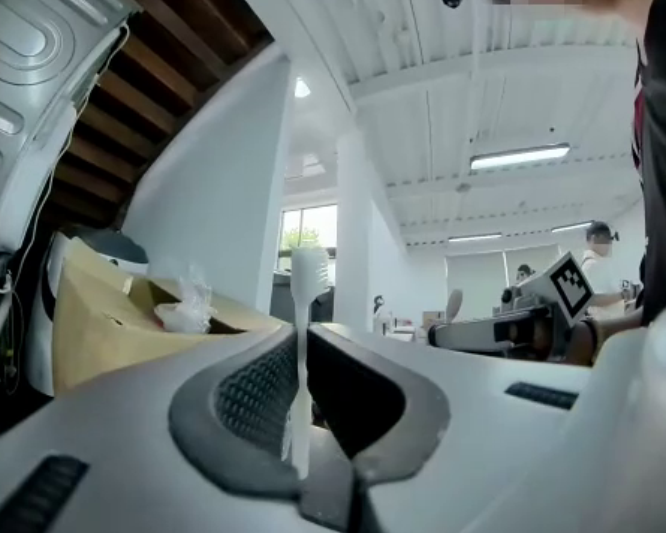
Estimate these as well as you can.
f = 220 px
Q1. Does pixel (466,153) appear deeper in the image than pixel (139,273)?
A: No B: Yes
A1. B

Q2. I want to know how far pixel (283,277) is from pixel (466,153).
A: 40.7 cm B: 131.5 cm C: 73.2 cm D: 236.3 cm
A2. D

Q3. For the log: distance between pixel (98,186) and pixel (427,256)?
A: 137.5 cm B: 300.0 cm C: 654.9 cm
A3. C

Q4. Need depth of pixel (283,277) from the camera.
A: 118.3 cm B: 66.7 cm C: 209.9 cm
A4. A

Q5. How far apart, point to point, are pixel (139,273) and pixel (431,162)?
A: 325.4 cm B: 136.5 cm C: 210.7 cm D: 88.4 cm
A5. A

Q6. How far away from the viewer does pixel (427,256) sit?
A: 599.8 cm B: 1191.9 cm
A6. A

Q7. Please identify which of pixel (431,162) and pixel (98,186) is nearest the camera.
A: pixel (98,186) B: pixel (431,162)
A7. A

Q8. Give the depth of pixel (409,35) relative to the camera.
A: 109.1 cm B: 155.2 cm
A8. A

